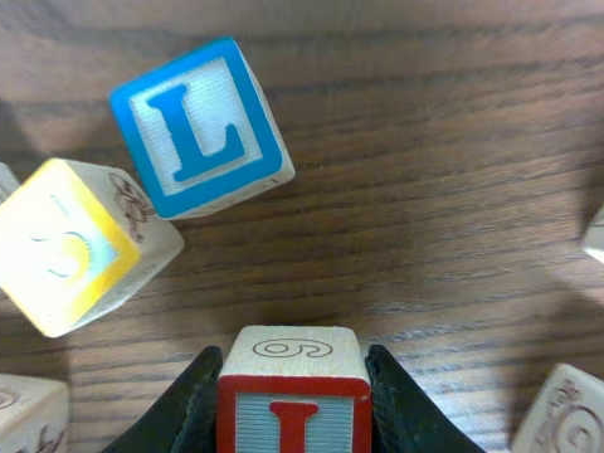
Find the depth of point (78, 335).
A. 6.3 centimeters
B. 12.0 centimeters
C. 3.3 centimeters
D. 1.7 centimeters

B

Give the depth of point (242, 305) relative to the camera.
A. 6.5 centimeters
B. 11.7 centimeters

B

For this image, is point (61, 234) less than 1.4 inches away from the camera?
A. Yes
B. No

B

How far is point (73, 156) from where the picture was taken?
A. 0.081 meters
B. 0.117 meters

B

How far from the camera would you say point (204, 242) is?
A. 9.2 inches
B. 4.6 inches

B

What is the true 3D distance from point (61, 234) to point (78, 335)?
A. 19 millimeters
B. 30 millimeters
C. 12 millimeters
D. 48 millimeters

D

